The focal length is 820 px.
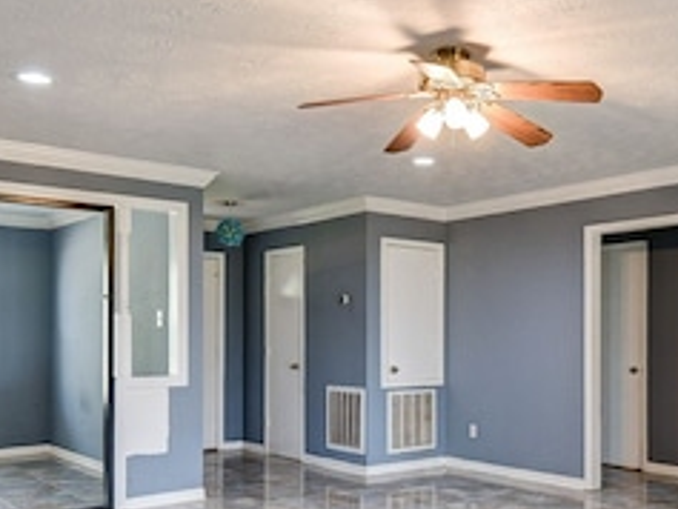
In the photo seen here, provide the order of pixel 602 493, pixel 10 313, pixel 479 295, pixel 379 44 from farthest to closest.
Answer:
pixel 10 313, pixel 479 295, pixel 602 493, pixel 379 44

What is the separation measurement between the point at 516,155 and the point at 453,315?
2.54 metres

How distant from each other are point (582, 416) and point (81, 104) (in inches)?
171

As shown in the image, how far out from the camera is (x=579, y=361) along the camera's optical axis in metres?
6.66

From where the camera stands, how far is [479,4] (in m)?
3.20

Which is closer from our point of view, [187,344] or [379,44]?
[379,44]

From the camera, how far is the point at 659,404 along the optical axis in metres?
7.47

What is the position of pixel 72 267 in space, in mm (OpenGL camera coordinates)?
(-2589, -186, -8870)

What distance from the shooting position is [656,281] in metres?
7.68

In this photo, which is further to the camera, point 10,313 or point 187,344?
point 10,313

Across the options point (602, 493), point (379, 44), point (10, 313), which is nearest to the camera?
point (379, 44)

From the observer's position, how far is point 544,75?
3972 mm

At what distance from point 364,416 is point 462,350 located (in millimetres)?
1158

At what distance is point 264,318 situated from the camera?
918cm

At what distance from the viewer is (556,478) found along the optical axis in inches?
265

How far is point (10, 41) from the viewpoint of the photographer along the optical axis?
3.93 meters

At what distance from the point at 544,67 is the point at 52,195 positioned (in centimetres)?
362

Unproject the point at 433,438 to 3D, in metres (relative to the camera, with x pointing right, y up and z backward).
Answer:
(0.94, -1.80, -7.80)

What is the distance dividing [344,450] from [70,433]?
2.95 meters

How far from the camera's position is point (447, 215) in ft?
26.3

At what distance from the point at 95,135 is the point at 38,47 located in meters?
1.61

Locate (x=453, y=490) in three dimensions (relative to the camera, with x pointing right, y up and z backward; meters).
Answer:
(0.98, -2.00, -6.72)

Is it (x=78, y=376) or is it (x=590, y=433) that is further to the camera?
(x=78, y=376)
